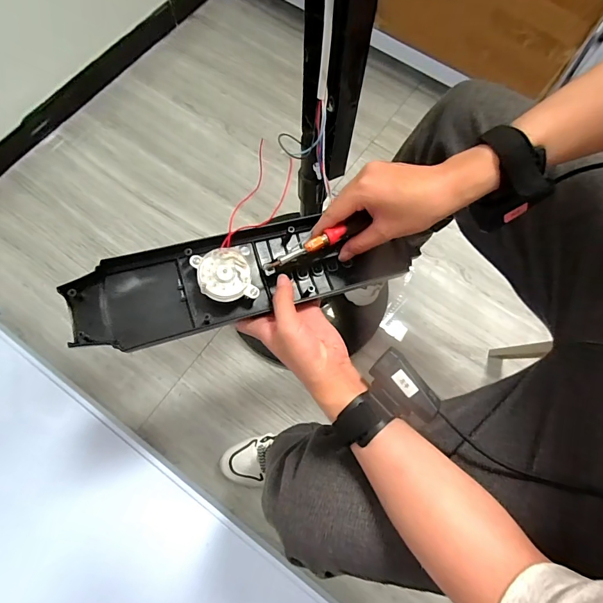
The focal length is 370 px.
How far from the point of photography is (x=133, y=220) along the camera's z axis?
1013 millimetres

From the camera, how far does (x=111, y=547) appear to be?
2.085ft

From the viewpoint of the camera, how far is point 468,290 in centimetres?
96.0

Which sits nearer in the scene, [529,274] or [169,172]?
[529,274]

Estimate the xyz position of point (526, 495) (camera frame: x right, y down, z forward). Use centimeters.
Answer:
(20.2, 17.4, 33.2)

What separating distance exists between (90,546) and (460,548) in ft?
2.097

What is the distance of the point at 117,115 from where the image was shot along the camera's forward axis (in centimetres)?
111.8

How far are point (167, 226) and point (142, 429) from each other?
52.1 centimetres

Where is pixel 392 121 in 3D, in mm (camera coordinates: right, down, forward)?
(276, -548, 1128)

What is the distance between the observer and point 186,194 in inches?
40.84

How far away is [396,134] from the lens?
1122 millimetres

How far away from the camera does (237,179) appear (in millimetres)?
1054

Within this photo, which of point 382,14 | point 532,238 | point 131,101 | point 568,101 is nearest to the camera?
point 568,101

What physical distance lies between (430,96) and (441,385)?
0.861 m

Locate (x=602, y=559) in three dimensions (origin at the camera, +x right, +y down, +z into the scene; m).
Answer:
(0.258, 0.222, 0.318)

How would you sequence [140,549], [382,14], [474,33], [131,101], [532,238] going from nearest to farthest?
[532,238]
[140,549]
[474,33]
[382,14]
[131,101]

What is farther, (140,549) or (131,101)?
(131,101)

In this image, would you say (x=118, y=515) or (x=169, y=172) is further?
(x=169, y=172)

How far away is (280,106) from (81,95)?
654 millimetres

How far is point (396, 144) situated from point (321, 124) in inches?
33.88

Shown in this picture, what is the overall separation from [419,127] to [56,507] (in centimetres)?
84.9

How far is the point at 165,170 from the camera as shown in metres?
1.056

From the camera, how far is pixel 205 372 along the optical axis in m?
0.883
